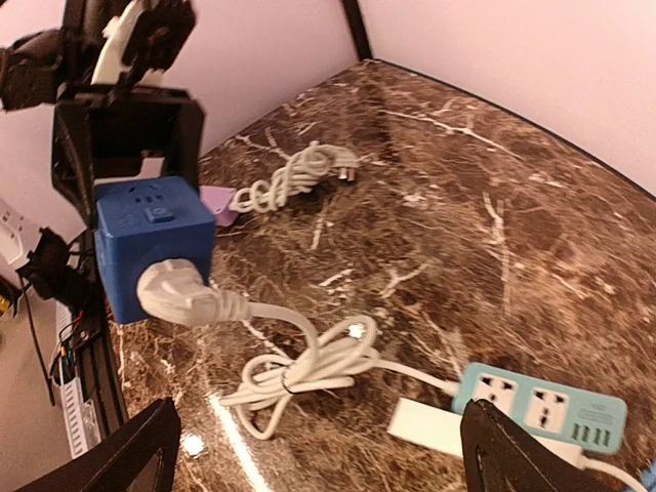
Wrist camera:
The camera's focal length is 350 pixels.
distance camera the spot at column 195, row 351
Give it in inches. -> 15.6 in
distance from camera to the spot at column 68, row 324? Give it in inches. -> 18.6 in
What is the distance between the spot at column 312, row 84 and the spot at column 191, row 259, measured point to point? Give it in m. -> 0.690 m
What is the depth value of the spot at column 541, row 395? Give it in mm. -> 232 mm
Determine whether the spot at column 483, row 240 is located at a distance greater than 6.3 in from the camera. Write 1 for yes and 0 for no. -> 1
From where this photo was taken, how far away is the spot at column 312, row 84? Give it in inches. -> 29.5 in
